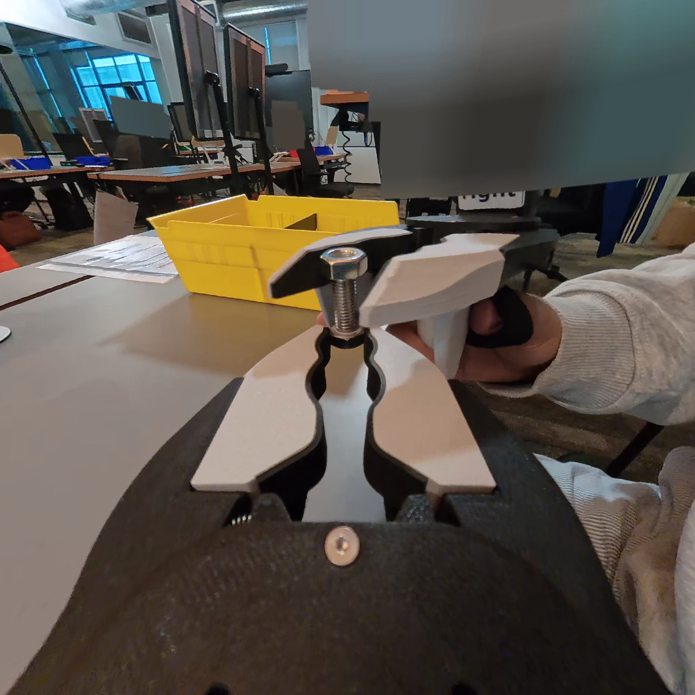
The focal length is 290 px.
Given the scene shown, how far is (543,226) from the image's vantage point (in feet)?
0.517

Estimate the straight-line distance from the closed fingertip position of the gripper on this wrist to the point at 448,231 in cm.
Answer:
7.8

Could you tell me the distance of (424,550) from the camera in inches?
1.94

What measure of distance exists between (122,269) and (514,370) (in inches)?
24.30

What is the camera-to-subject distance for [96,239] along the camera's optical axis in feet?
6.952

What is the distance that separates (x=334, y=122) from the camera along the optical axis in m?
3.445

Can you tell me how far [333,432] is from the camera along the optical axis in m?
0.223

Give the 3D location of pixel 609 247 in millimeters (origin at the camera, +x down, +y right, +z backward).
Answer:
(-552, 1445, -1607)

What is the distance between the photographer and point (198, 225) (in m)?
0.345

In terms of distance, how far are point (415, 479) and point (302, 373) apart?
0.047 metres

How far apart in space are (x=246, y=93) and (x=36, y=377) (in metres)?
1.347

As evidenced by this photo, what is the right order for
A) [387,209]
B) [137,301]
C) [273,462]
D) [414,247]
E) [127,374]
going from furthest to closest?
1. [387,209]
2. [137,301]
3. [127,374]
4. [414,247]
5. [273,462]

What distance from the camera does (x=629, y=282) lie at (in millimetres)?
198

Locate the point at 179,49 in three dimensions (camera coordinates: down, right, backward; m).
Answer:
(-0.796, -0.448, -0.779)

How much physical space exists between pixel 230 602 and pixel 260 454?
0.029m

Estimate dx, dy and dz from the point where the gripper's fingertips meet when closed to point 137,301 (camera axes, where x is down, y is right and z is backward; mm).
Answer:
(-55, -292, -264)

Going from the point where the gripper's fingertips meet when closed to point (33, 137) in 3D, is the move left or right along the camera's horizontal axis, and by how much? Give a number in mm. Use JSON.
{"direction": "left", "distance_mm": 4731}

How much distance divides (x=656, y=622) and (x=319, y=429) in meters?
0.221

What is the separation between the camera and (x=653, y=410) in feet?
0.689

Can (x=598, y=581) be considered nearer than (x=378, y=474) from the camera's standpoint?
Yes

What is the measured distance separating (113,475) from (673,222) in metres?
4.527

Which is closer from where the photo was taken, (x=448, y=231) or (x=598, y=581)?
(x=598, y=581)

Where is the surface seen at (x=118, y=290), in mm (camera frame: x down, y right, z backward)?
(-87, -348, -444)

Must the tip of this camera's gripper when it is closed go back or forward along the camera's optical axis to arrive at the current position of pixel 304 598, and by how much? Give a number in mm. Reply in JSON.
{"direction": "back", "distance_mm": 100}

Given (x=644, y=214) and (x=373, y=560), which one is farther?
(x=644, y=214)

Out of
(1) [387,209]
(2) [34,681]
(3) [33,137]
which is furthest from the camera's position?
(3) [33,137]

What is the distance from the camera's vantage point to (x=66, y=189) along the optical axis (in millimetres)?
3769
